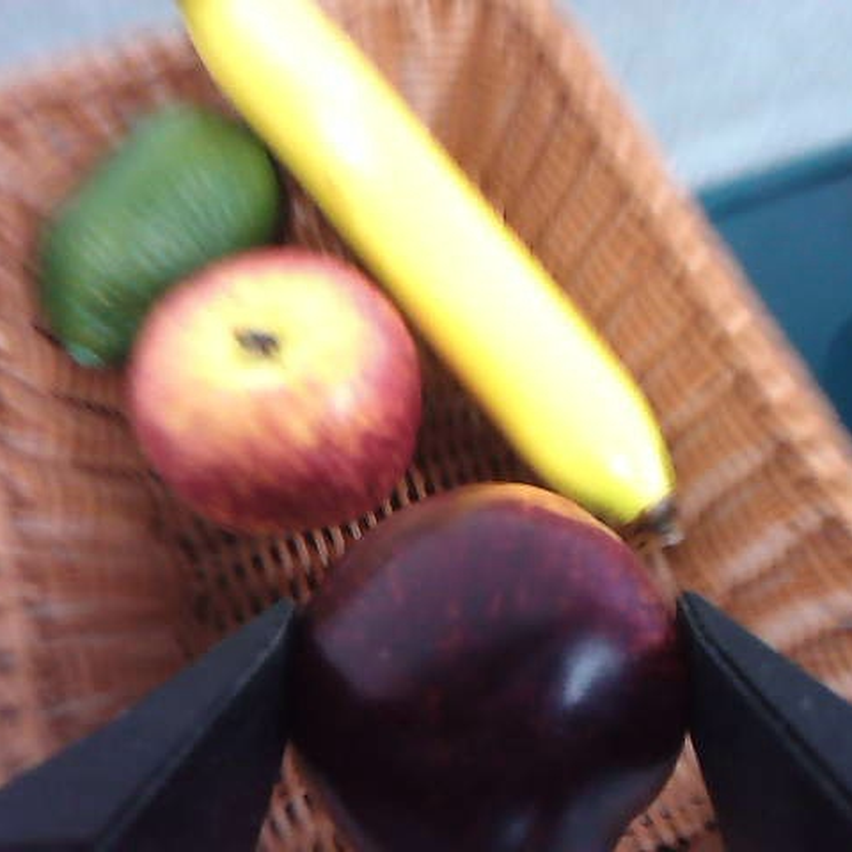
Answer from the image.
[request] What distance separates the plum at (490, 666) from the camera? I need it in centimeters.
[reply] 10.4
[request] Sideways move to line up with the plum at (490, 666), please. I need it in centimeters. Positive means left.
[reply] +0.1
